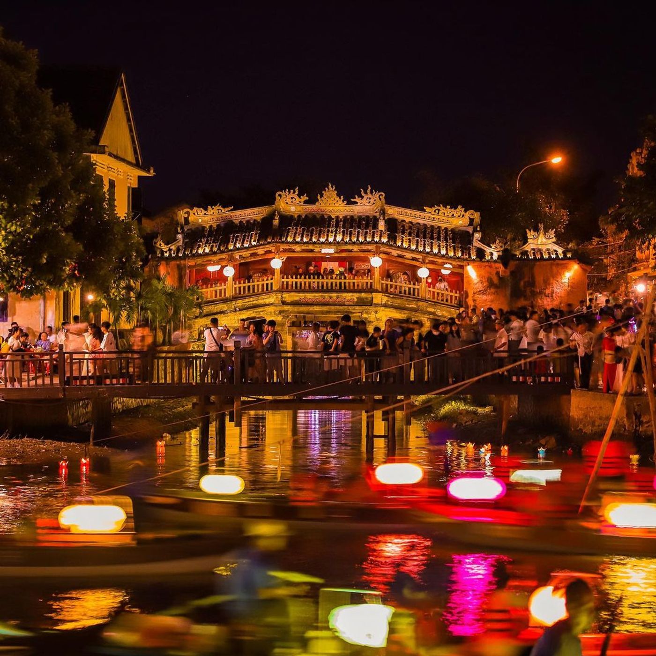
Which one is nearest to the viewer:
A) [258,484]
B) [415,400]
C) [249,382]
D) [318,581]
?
[318,581]

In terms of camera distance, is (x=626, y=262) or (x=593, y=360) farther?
(x=626, y=262)

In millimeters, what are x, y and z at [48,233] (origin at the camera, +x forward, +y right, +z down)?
(26219, -6673, -2254)

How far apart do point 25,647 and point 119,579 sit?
271 centimetres

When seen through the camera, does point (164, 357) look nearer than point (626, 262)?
Yes

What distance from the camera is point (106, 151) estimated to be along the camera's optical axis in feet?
130

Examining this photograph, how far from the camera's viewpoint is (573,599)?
7.64 metres

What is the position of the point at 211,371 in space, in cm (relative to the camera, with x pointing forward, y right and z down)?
(2642, -280, 104)

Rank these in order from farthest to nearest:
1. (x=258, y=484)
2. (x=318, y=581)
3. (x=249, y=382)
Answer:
(x=249, y=382) → (x=258, y=484) → (x=318, y=581)

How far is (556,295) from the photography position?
1818 inches

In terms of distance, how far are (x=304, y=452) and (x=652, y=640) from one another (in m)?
18.7

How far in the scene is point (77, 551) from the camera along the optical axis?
15.3 meters

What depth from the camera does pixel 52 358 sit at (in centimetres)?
2519

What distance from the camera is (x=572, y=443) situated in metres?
25.9

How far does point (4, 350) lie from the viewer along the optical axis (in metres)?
28.0

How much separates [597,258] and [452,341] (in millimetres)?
31852

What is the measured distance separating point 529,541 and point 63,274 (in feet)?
49.3

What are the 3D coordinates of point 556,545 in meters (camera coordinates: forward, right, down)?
(15.77, 3.29, 3.12)

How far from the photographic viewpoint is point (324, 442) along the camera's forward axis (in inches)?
1216

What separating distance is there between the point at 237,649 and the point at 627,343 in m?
13.8

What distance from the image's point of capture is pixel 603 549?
608 inches

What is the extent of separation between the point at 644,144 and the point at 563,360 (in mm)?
5967

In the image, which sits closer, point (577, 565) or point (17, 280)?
point (577, 565)
